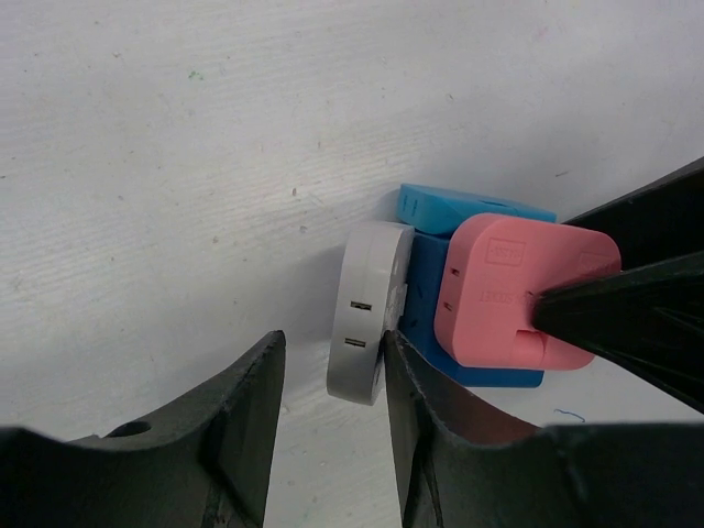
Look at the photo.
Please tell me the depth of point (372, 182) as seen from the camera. 22.1 cm
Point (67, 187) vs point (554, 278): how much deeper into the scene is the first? 3.3 cm
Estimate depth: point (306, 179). 21.1 cm
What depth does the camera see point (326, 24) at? 21.4 cm
